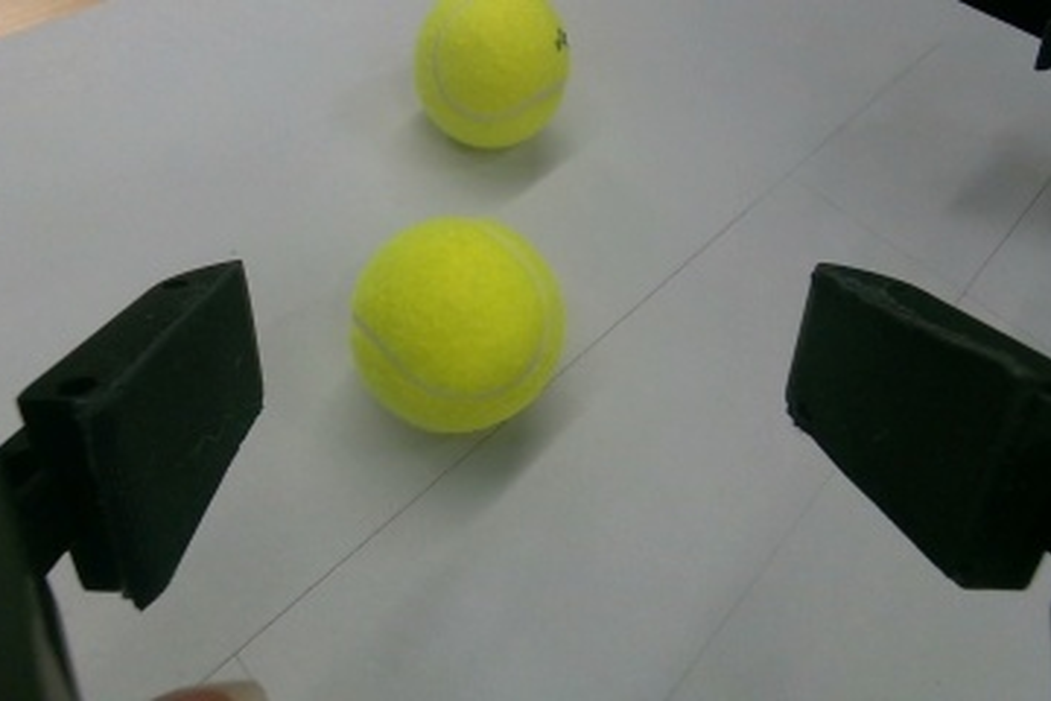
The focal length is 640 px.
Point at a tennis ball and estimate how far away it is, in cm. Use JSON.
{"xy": [456, 299], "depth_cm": 16.9}
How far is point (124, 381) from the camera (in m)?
0.07
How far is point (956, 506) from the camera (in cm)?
7.0
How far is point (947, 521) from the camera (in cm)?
7.1
